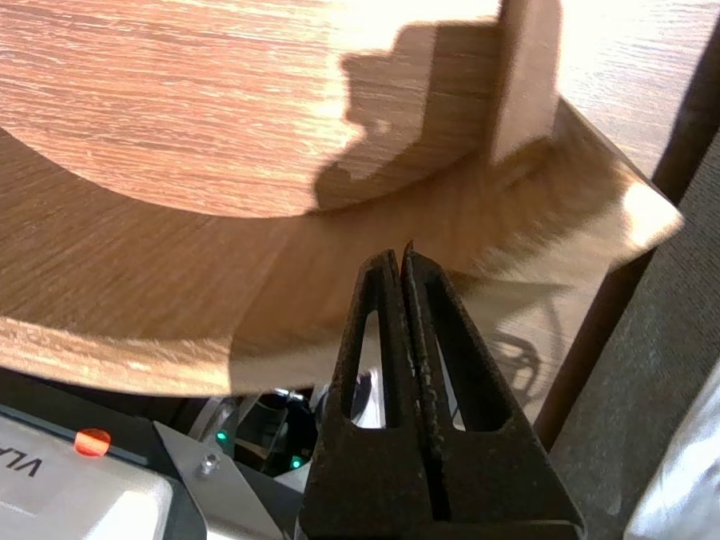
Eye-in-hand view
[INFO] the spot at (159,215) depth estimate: 24.1 cm
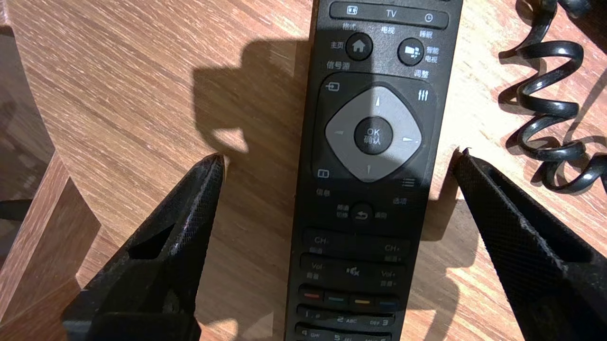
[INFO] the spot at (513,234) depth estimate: 8.5 cm
